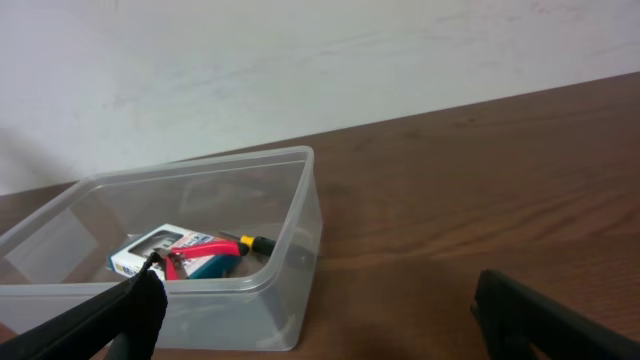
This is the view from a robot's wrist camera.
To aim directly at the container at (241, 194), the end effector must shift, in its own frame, down.
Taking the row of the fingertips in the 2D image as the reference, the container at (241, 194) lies above it.
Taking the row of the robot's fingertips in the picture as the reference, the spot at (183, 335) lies below it.
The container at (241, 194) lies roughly 12.6 in from the fingertips.
